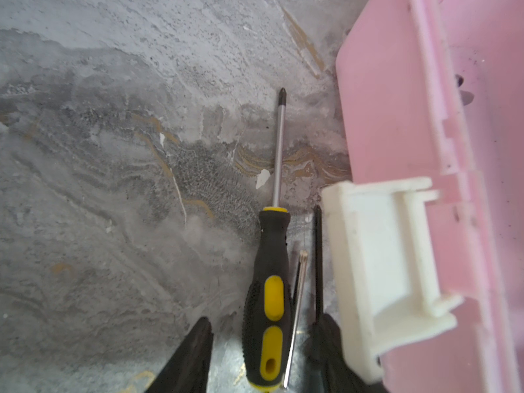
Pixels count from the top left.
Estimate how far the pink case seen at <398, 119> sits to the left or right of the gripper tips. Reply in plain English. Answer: Something like 62 mm right.
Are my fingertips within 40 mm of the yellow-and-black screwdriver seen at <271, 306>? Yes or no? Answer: Yes
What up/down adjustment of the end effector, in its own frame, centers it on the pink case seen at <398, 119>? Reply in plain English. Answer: Approximately 75 mm up.
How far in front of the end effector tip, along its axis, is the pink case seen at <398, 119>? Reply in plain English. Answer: About 43 mm.
